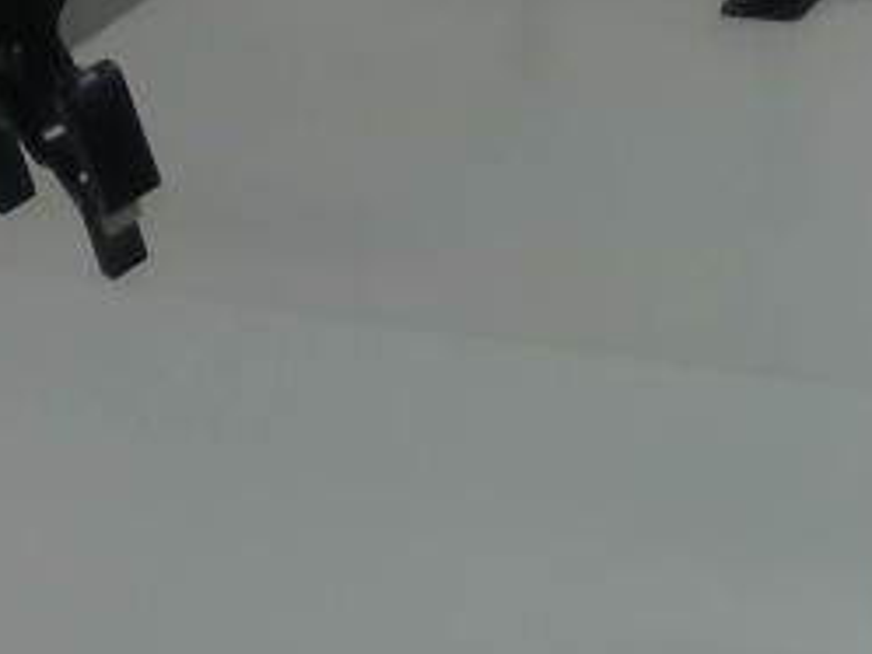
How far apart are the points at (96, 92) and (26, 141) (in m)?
0.051
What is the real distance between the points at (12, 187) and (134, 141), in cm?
12.6
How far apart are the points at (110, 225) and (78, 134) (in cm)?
5.6
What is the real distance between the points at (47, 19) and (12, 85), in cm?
3.5
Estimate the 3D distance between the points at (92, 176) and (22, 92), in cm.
4.7
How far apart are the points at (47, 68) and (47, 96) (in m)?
0.011
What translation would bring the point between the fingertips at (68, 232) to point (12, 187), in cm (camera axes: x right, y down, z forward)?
-2.9, -2.3, 1.9
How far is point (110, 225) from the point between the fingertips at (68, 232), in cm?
6.1
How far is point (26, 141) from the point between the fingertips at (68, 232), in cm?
7.6
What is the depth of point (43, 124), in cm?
88.6
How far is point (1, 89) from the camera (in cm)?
87.5
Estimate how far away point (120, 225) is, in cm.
90.2
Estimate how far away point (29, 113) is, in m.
0.880
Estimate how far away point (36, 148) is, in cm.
87.9
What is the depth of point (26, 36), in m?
0.852
